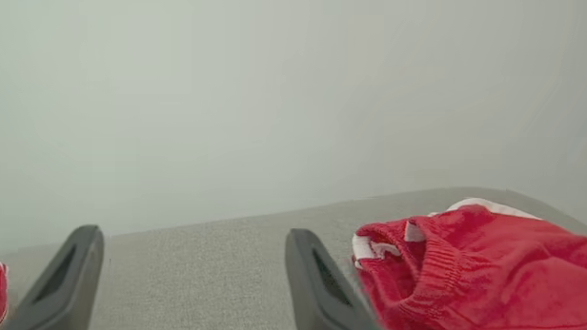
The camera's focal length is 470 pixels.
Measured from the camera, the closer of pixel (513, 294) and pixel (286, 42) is pixel (513, 294).
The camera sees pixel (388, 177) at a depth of 704 millimetres.
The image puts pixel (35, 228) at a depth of 616 millimetres.
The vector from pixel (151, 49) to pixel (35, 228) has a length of 307 millimetres.
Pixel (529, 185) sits 752 millimetres from the camera.
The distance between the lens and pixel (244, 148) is 648 millimetres.
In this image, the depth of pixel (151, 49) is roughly 587 millimetres.
